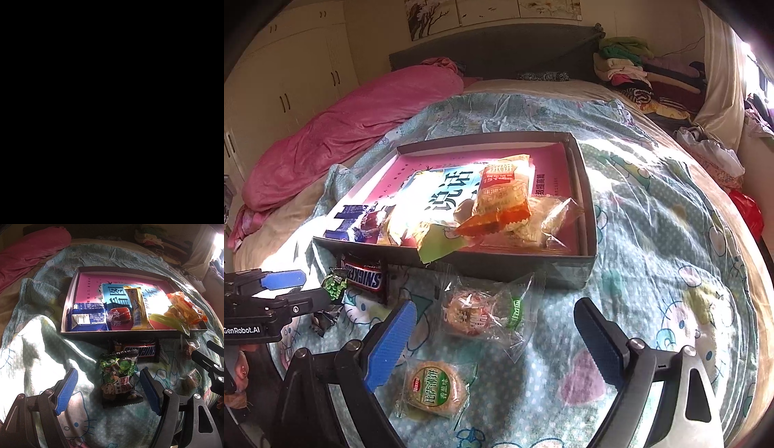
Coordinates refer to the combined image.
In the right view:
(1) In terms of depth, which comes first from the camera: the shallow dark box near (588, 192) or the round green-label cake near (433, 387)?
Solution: the round green-label cake
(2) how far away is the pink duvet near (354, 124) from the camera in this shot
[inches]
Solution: approx. 19.4 inches
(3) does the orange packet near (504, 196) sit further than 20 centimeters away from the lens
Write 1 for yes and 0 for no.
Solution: 0
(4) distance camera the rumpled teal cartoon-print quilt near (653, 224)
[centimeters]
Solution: approx. 17.2 centimeters
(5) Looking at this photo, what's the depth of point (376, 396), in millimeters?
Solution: approx. 105 millimeters
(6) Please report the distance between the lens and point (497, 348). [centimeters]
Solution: approx. 12.8 centimeters
